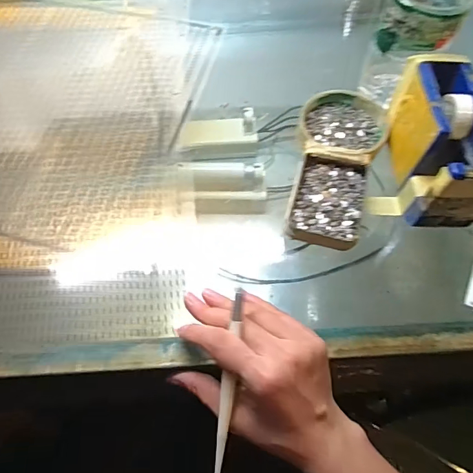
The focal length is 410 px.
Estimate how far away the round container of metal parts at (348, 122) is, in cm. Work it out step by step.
Opposite edges: (299, 125), (387, 125)
Actual size ~ 8.5 cm
Size in the image = 387 - 299 = 88 px
Depth = focal length * actual size / size in the image = 410 * 8.5 / 88 = 39.6 cm
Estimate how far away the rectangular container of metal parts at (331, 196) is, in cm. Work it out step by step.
Opposite edges: (336, 157), (319, 245)
Actual size ~ 8.0 cm
Size in the image = sqrt((336 - 319)**2 + (245 - 157)**2) = 90 px
Depth = focal length * actual size / size in the image = 410 * 8.0 / 90 = 36.4 cm
